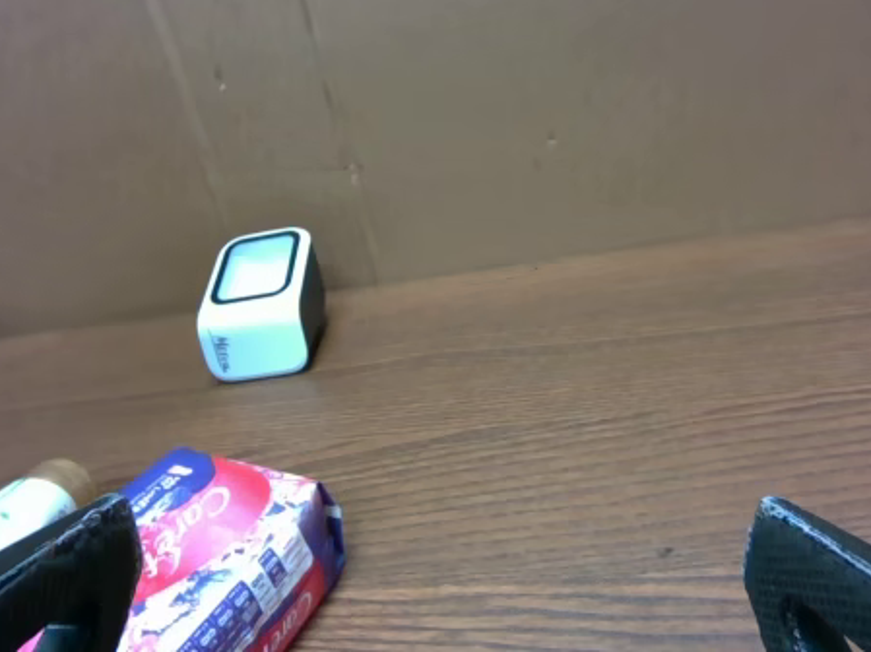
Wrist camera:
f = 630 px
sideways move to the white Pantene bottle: left by 9.0 in
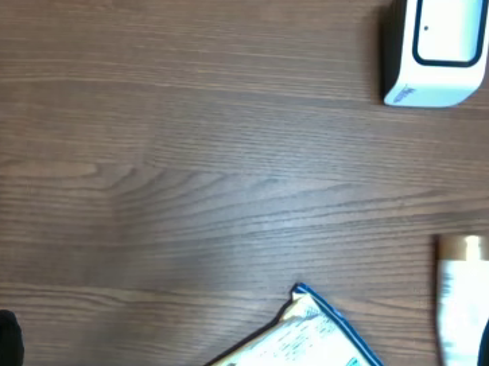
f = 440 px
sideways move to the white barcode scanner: right by 7.3 in
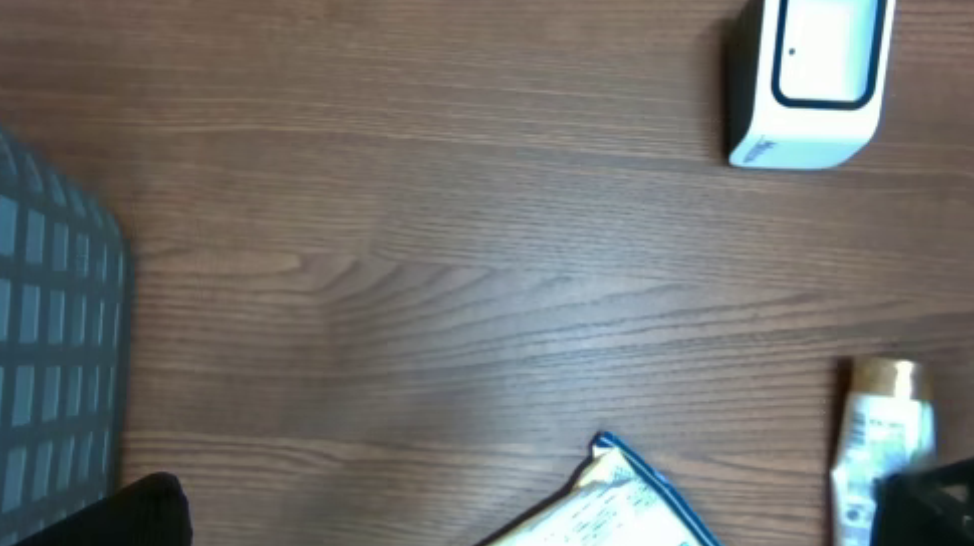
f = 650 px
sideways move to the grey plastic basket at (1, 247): left by 8.5 in
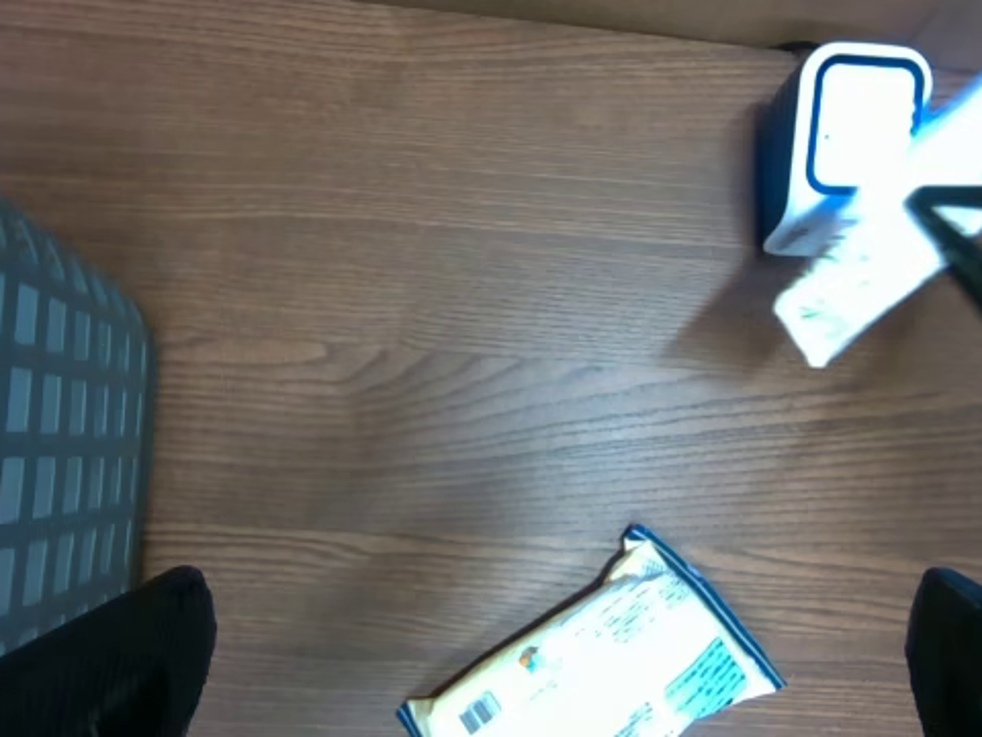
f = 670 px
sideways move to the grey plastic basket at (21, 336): left by 8.5 in
